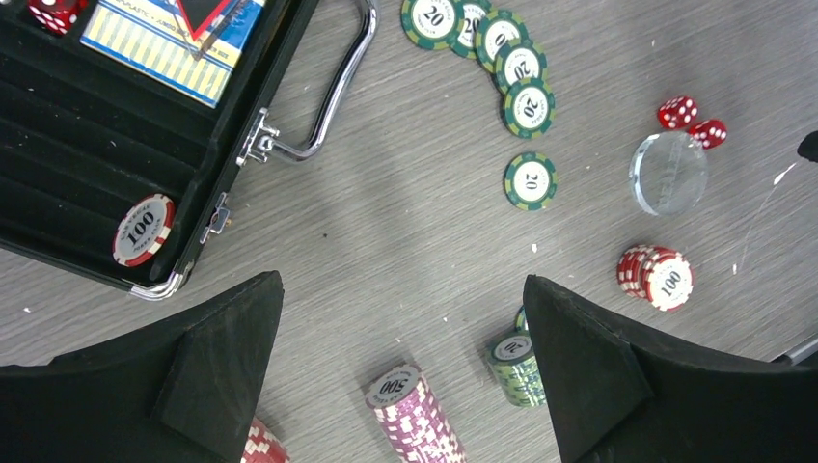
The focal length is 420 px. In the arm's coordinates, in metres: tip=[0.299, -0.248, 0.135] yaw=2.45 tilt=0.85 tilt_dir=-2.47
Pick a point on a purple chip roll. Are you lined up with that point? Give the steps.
Purple chip roll: pixel (401, 400)
Where the gripper would land if lowered vertically: (359, 252)
Gap right in the picture ≈ 0.018 m
Gap up in the picture ≈ -0.083 m
Picture right, in the arm's axes = (cos(yaw), sin(yaw)) = (cos(2.45), sin(2.45)) = (-0.770, 0.638)
Picture up, in the arm's axes = (-sin(yaw), cos(yaw)) = (-0.638, -0.770)
Move = gap right · picture right + gap up · picture up = 0.018 · (-0.770, 0.638) + (-0.083) · (-0.638, -0.770) = (0.039, 0.075) m
Goal = tip + move = (0.299, -0.248) + (0.039, 0.075) = (0.338, -0.173) m
Length of the move = √(0.039² + 0.075²) = 0.085 m
Lined up (within 0.02 m)? 0.085 ≥ 0.02, so no
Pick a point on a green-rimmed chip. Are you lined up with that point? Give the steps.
Green-rimmed chip: pixel (438, 21)
Where the gripper would land if lowered vertically: (359, 252)
Gap right in the picture ≈ 0.048 m
Gap up in the picture ≈ 0.144 m
Picture right, in the arm's axes = (cos(yaw), sin(yaw)) = (cos(2.45), sin(2.45)) = (-0.770, 0.638)
Picture up, in the arm's axes = (-sin(yaw), cos(yaw)) = (-0.638, -0.770)
Move = gap right · picture right + gap up · picture up = 0.048 · (-0.770, 0.638) + 0.144 · (-0.638, -0.770) = (-0.129, -0.080) m
Goal = tip + move = (0.299, -0.248) + (-0.129, -0.080) = (0.170, -0.328) m
Length of the move = √((-0.129)² + (-0.080)²) = 0.152 m
Lined up (within 0.02 m)? 0.152 ≥ 0.02, so no
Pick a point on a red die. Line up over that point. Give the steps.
Red die: pixel (677, 113)
Where the gripper would land if lowered vertically: (359, 252)
Gap right in the picture ≈ 0.223 m
Gap up in the picture ≈ 0.095 m
Picture right, in the arm's axes = (cos(yaw), sin(yaw)) = (cos(2.45), sin(2.45)) = (-0.770, 0.638)
Picture up, in the arm's axes = (-sin(yaw), cos(yaw)) = (-0.638, -0.770)
Move = gap right · picture right + gap up · picture up = 0.223 · (-0.770, 0.638) + 0.095 · (-0.638, -0.770) = (-0.232, 0.069) m
Goal = tip + move = (0.299, -0.248) + (-0.232, 0.069) = (0.067, -0.179) m
Length of the move = √((-0.232)² + 0.069²) = 0.242 m
Lined up before the move (within 0.02 m)? 0.242 ≥ 0.02, so no
